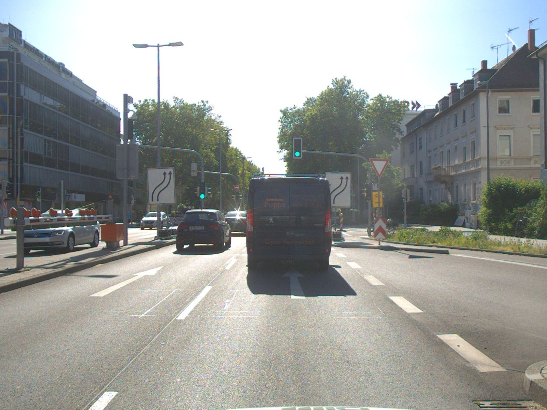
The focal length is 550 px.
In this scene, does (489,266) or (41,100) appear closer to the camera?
(489,266)

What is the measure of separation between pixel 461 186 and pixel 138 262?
44.0 m

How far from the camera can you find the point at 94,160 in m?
77.7

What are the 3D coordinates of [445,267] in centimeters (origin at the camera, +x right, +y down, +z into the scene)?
(425, 147, 1352)

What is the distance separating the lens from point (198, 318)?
24.8 ft

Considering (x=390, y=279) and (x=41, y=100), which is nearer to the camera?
(x=390, y=279)

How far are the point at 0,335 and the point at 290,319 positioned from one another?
12.0 feet

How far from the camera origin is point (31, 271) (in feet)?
39.6

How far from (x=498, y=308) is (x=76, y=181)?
2731 inches

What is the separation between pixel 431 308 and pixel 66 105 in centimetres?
6702

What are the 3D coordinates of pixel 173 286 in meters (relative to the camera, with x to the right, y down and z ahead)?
(-1.94, 1.51, 10.81)

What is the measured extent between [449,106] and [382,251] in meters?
46.5

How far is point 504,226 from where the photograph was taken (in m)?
29.7

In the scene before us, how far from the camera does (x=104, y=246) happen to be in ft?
67.7

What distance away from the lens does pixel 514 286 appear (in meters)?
10.1

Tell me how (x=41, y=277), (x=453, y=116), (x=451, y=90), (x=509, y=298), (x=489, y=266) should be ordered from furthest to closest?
(x=451, y=90) > (x=453, y=116) > (x=489, y=266) > (x=41, y=277) > (x=509, y=298)

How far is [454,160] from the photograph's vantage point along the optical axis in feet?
182

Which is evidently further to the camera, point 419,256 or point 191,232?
point 191,232

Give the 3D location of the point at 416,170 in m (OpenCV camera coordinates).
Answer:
(18.70, -4.34, 71.57)

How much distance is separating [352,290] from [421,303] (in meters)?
1.68

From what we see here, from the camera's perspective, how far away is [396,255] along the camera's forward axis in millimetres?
16965

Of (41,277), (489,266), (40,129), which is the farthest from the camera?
(40,129)

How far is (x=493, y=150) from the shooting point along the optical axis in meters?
47.5
